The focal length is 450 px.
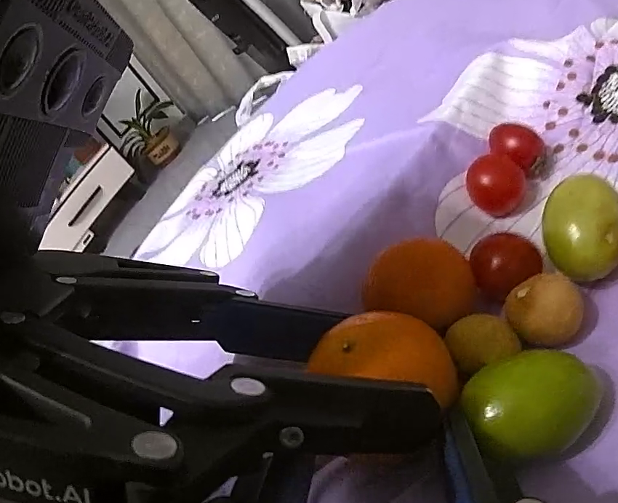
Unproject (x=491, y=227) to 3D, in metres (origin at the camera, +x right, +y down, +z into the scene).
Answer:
(0.082, -0.012, 0.191)

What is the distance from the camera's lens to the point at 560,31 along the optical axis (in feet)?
0.89

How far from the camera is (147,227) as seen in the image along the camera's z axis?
5.780 ft

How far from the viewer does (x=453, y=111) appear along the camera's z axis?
22.7 cm

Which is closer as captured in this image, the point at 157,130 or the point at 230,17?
the point at 230,17

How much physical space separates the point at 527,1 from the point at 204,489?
463 millimetres

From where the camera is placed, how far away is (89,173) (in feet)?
6.44

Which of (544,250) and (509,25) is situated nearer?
(544,250)

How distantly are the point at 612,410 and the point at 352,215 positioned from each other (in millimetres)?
146

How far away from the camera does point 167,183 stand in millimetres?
2006

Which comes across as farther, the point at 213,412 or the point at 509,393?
the point at 509,393

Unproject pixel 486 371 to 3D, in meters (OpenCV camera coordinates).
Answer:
(0.050, 0.033, 0.115)

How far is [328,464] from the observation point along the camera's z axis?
0.409ft

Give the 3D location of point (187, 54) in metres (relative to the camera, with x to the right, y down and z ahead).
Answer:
(-0.619, -0.974, 2.001)

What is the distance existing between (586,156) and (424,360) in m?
0.15

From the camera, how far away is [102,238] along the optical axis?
1.99 m

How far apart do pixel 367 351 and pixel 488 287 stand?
65mm

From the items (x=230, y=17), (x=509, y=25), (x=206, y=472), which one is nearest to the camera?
(x=206, y=472)

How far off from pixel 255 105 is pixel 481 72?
1.883 ft

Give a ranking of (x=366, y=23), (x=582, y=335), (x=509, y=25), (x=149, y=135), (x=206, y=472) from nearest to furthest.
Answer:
(x=206, y=472), (x=582, y=335), (x=509, y=25), (x=366, y=23), (x=149, y=135)

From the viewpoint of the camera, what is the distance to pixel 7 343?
8.2cm

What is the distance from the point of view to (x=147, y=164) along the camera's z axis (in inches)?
85.82

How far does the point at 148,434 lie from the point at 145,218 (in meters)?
1.95
